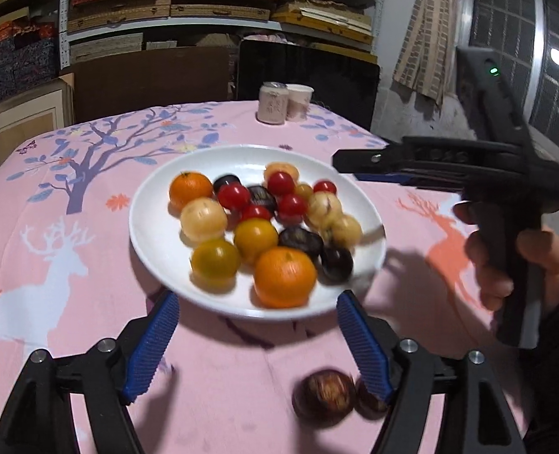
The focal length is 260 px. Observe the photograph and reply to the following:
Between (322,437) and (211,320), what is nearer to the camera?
(322,437)

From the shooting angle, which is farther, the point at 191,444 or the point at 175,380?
the point at 175,380

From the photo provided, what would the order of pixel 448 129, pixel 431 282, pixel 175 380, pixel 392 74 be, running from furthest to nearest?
pixel 392 74, pixel 448 129, pixel 431 282, pixel 175 380

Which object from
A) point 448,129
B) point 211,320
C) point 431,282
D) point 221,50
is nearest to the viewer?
point 211,320

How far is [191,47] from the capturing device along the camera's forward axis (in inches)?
39.91

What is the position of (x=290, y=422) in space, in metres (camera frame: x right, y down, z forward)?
(0.011, 0.128, 0.133)

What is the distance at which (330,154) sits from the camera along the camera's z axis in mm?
461

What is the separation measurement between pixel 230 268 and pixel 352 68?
1.665 metres

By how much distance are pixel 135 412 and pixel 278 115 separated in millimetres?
569

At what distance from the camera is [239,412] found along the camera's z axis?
0.133 meters

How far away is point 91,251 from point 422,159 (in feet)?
0.937

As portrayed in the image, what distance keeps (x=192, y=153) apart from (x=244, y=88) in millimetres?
1093

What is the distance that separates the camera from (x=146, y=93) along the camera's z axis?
1040 mm

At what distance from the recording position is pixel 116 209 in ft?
0.837

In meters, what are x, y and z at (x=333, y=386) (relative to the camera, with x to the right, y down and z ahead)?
(0.036, 0.101, 0.139)

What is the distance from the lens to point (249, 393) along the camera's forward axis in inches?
5.73

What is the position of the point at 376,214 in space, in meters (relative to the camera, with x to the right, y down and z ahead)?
(0.108, -0.014, 0.270)

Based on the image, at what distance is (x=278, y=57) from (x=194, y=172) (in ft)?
4.053

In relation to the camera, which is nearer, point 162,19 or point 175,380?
point 175,380

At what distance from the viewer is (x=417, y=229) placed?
1.051ft

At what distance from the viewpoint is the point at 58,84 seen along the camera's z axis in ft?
2.402

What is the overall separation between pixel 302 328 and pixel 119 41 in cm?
144.5

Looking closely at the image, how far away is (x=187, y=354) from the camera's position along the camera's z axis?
157 millimetres
